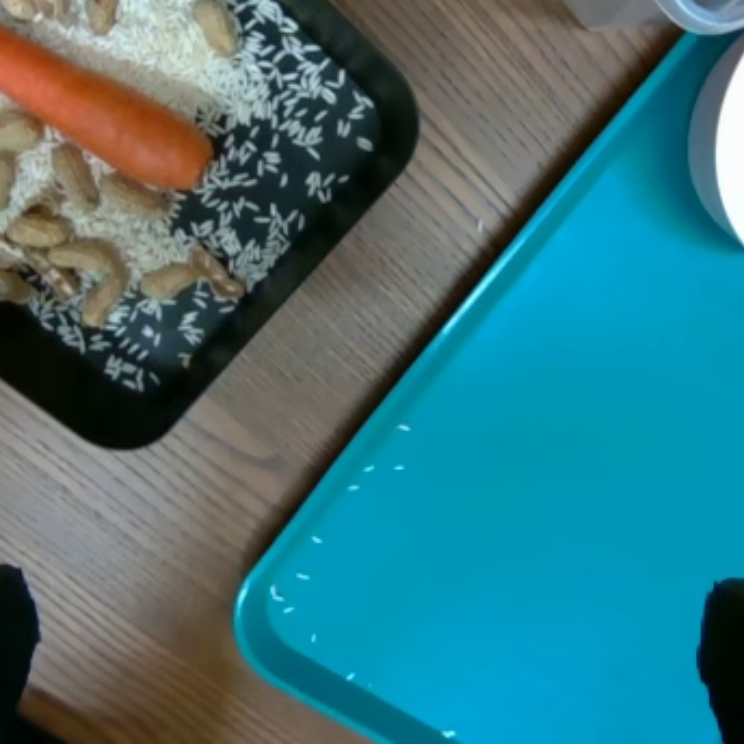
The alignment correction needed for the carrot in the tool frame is 8.2 centimeters left and 3.0 centimeters up.
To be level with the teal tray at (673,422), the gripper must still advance 22.0 centimeters.
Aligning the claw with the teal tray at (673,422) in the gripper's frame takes 14.7 centimeters right and 10.6 centimeters down.
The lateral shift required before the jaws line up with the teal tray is 14.7 centimeters right.
